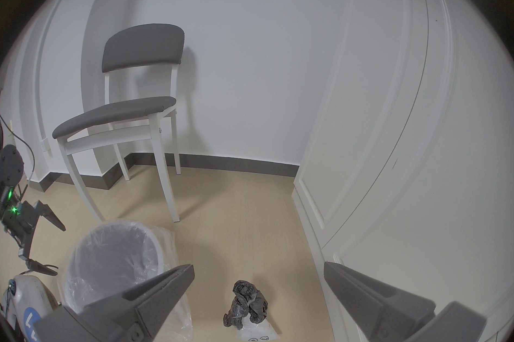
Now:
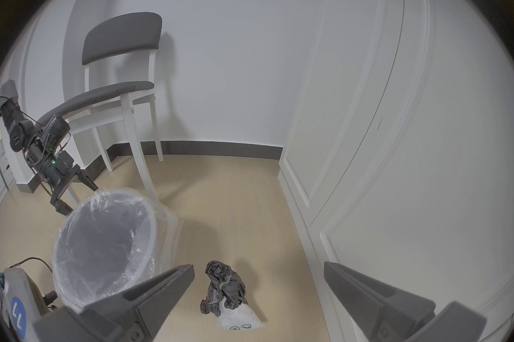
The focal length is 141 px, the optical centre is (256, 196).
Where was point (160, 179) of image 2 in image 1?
[178, 193]
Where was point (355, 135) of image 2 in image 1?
[371, 170]
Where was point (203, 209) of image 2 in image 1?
[221, 225]
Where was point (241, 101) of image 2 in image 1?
[259, 120]
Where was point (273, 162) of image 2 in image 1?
[288, 179]
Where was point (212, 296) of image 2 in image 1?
[236, 311]
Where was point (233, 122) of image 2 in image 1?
[251, 140]
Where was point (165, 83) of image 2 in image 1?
[186, 98]
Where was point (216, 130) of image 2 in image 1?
[233, 147]
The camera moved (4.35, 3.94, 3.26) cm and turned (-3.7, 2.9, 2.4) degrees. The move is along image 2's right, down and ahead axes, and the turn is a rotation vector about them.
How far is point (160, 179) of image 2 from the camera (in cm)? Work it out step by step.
Same point in image 1: (178, 193)
Lens distortion: too large to triangulate
Depth by eye ≈ 61.5 cm
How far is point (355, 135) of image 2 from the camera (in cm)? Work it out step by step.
Same point in image 1: (371, 170)
Lens distortion: too large to triangulate
Depth by eye ≈ 25.2 cm
